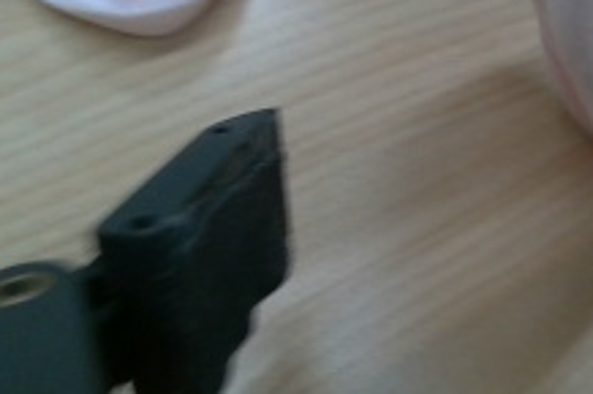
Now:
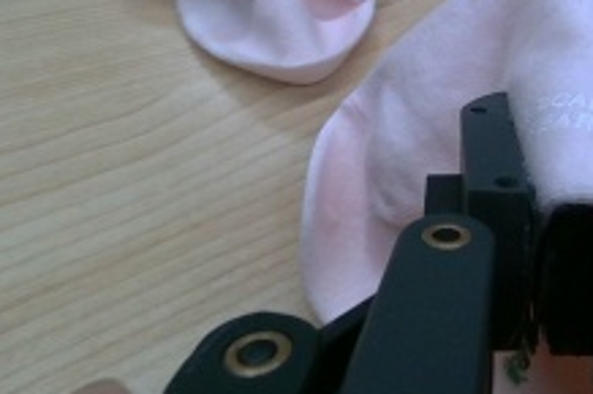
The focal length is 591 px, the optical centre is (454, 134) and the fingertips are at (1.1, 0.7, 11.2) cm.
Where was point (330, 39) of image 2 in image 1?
out of view
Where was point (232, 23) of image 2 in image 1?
out of view
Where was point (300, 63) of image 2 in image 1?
[144, 11]
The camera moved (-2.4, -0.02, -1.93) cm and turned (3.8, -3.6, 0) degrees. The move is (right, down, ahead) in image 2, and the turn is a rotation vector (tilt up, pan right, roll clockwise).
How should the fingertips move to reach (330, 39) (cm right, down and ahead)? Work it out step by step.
In image 1: out of view, so can't triangulate
Estimated depth ≈ 18.8 cm
Right of the camera = (x - centre x) × depth / focal length = (330 - 454) × 18.8 / 591 = -3.9 cm
Down from the camera = (y - centre y) × depth / focal length = (39 - 134) × 18.8 / 591 = -3.0 cm
From the fingertips = (right, down, depth) - fingertips = (-3.9, -3.0, 18.8) - (1.1, 0.7, 11.2) = (-5.0, -3.7, 7.6) cm
Would closing now pinch that exact spot? no
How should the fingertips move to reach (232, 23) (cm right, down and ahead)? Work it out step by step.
In image 1: out of view, so can't triangulate
Estimated depth ≈ 18.9 cm
Right of the camera = (x - centre x) × depth / focal length = (232 - 454) × 18.9 / 591 = -7.1 cm
Down from the camera = (y - centre y) × depth / focal length = (23 - 134) × 18.9 / 591 = -3.5 cm
From the fingertips = (right, down, depth) - fingertips = (-7.1, -3.5, 18.9) - (1.1, 0.7, 11.2) = (-8.2, -4.2, 7.7) cm
Would closing now pinch that exact spot? no
